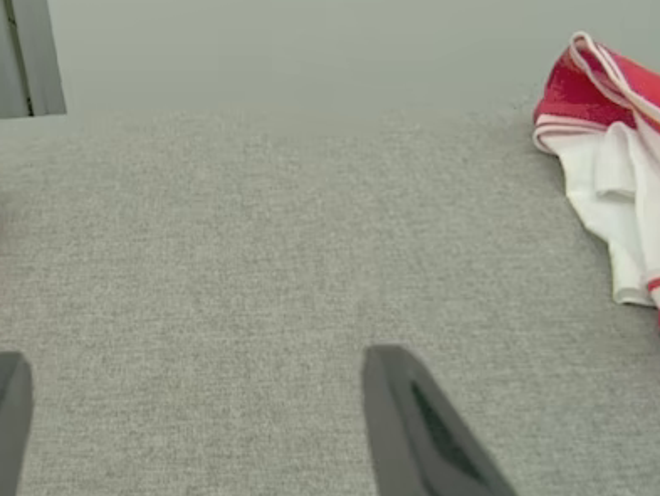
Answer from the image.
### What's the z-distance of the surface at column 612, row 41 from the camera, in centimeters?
Around 78.7 centimeters

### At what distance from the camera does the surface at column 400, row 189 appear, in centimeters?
Around 35.6 centimeters

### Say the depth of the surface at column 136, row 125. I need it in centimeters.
Around 42.6 centimeters

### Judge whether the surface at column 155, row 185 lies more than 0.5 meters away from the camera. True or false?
False

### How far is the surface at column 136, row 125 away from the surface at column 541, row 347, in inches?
Around 9.6 inches

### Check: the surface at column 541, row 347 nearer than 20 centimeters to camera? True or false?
False

